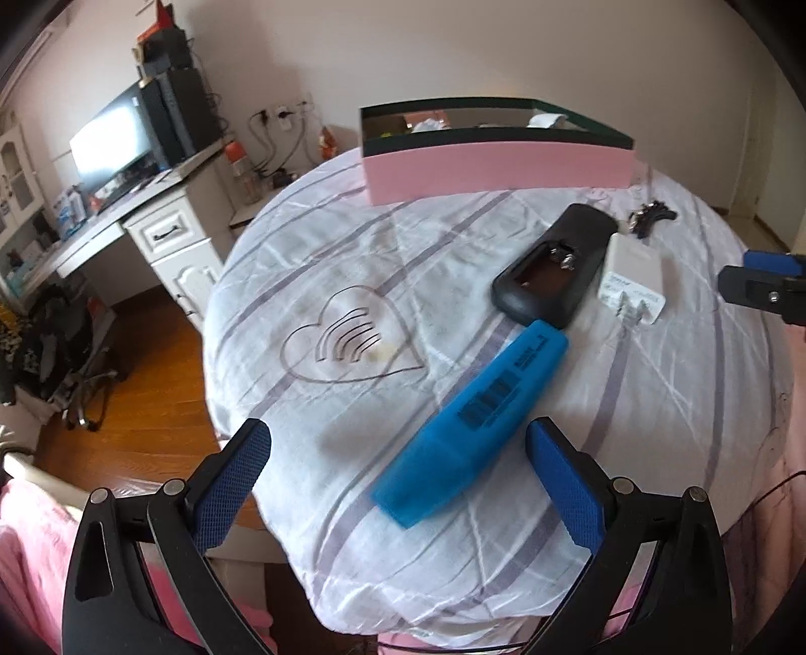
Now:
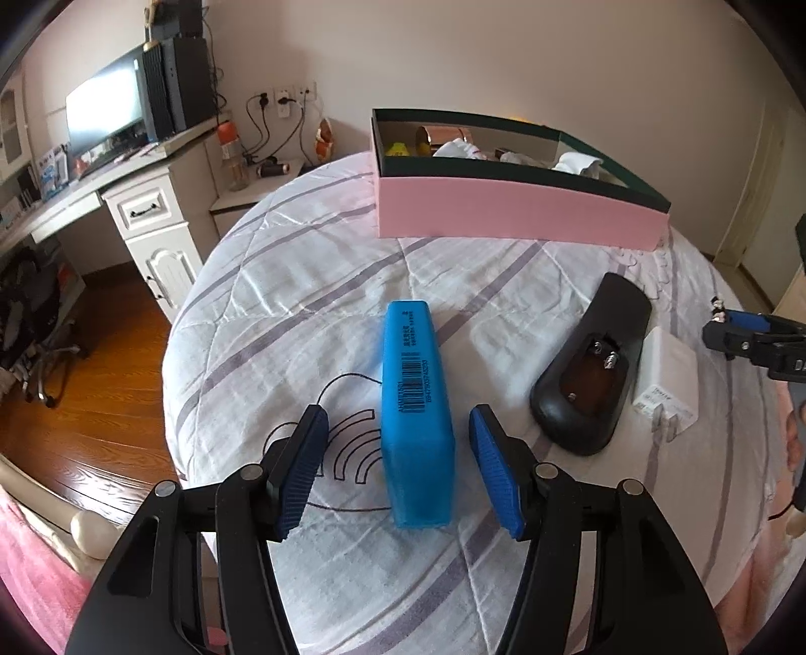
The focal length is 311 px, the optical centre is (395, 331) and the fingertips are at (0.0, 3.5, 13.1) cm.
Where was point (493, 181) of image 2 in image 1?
[460, 145]
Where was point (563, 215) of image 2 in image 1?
[529, 164]
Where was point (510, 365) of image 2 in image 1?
[474, 273]
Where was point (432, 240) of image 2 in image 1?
[415, 200]
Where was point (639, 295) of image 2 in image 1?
[606, 219]
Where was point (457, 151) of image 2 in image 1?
[427, 127]
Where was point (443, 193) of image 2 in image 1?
[416, 161]
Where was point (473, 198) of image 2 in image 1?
[443, 161]
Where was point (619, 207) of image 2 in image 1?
[580, 149]
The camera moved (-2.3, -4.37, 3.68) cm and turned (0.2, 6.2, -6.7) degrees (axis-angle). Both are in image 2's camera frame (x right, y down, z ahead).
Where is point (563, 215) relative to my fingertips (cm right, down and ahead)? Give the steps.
Match in image 1: (529, 164)
Lens distortion: large, but it mostly cancels out here
Corrected for the turn = (529, 164) rotated by (-0.2, -6.2, 6.7) degrees = (508, 186)
Parallax in x = 508 - 563 = -55 px
Pixels from centre = 508 - 395 = 113 px
Depth = (focal length * move right - pixels from centre * move ahead) / parallax = (311 * (-2.3) - 113 * 3.68) / (-55) = (-715.3 - 415.84) / (-55) = -1131.14 / (-55) = 20.6 cm
Right of the camera ~ 13.3 cm
Down from the camera ~ -9.1 cm
Offset = (right, down, depth) - fingertips = (13.3, -9.1, 20.6) - (0.0, 3.5, 13.1) = (13.3, -12.6, 7.5) cm
Would closing now pinch that exact spot? no
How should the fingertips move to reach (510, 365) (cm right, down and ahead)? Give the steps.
Match in image 1: (474, 273)
Lens distortion: small
Corrected for the turn = (474, 273) rotated by (-0.2, -6.2, 6.7) degrees = (445, 283)
Parallax in y = 283 - 365 = -82 px
Pixels from centre = 283 - 331 = -48 px
Depth = (focal length * move down - pixels from centre * move ahead) / parallax = (311 * (-4.37) - (-48) * 3.68) / (-82) = (-1359.07 - (-176.64)) / (-82) = -1182.43 / (-82) = 14.4 cm
Right of the camera ~ 5.6 cm
Down from the camera ~ 1.7 cm
Offset = (right, down, depth) - fingertips = (5.6, 1.7, 14.4) - (0.0, 3.5, 13.1) = (5.6, -1.8, 1.3) cm
Would closing now pinch that exact spot? no
